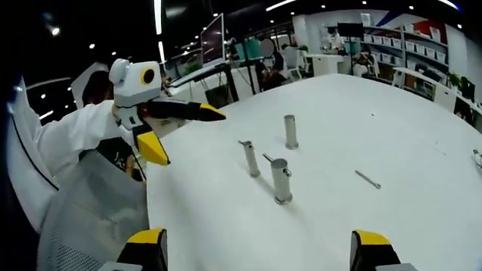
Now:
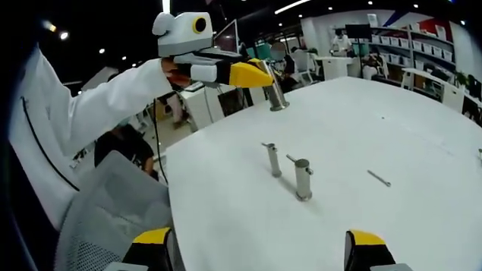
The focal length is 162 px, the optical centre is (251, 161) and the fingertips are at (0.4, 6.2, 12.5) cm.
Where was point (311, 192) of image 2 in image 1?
[291, 195]
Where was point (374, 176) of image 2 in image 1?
[362, 177]
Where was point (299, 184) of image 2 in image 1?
[277, 186]
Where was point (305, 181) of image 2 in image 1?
[283, 183]
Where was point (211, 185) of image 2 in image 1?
[187, 186]
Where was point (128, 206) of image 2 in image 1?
[107, 206]
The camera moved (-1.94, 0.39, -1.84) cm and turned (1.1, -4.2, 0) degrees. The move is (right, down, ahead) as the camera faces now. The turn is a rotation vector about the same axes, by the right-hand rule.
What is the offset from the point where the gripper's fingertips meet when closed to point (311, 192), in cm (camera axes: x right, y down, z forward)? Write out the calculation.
Same point in image 1: (291, 195)
Lens distortion: small
Without the rotation = (291, 195) rotated by (-1.1, 4.2, 0) degrees = (304, 199)
Disparity in x = 304 - 311 = -7 px, too small to triangulate
Depth ≈ 23.3 cm
Right of the camera ≈ 9.3 cm
Down from the camera ≈ 4.8 cm
Offset = (right, down, depth) - fingertips = (9.3, 4.8, 23.3) - (0.4, 6.2, 12.5) = (8.9, -1.4, 10.8) cm
Between the fingers? no
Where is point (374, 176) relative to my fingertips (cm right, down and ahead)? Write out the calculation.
Same point in image 1: (362, 177)
Lens distortion: too large to triangulate
Depth ≈ 21.7 cm
Right of the camera ≈ 21.1 cm
Down from the camera ≈ 2.5 cm
Offset = (right, down, depth) - fingertips = (21.1, 2.5, 21.7) - (0.4, 6.2, 12.5) = (20.7, -3.7, 9.2) cm
Between the fingers? no
